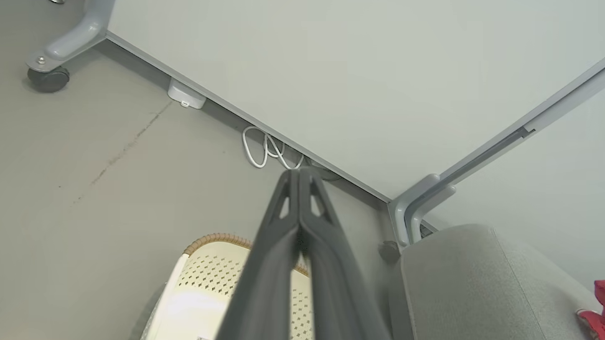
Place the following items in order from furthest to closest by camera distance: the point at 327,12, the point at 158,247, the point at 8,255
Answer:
the point at 327,12 > the point at 158,247 > the point at 8,255

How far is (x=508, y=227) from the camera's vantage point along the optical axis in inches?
41.20

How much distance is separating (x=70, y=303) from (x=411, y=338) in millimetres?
605

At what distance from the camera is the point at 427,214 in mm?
1048

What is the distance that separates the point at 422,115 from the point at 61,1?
1.00m

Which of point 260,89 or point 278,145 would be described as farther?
point 278,145

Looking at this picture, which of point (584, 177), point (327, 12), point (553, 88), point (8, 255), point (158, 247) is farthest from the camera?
point (584, 177)

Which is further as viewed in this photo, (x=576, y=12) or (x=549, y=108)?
(x=549, y=108)

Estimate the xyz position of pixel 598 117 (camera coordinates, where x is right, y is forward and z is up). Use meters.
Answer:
(0.767, 0.738, 0.134)

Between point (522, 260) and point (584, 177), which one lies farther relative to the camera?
point (584, 177)

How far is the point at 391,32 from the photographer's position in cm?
64.7

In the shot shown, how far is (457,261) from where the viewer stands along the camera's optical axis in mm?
625

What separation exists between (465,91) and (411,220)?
46.6 cm

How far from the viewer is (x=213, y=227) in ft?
2.10

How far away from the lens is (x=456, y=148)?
0.85 meters

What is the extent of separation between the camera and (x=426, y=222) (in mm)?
1075

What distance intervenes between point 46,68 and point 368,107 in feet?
2.28

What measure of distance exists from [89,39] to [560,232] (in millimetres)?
1518

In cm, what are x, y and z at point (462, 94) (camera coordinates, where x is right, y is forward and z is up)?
(39.8, 73.3, 18.9)

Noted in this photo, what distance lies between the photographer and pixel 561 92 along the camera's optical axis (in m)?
0.71

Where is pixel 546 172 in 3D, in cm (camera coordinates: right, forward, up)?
(72.7, 87.3, -0.8)

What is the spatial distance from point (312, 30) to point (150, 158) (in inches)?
17.72

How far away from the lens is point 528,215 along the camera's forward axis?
999mm
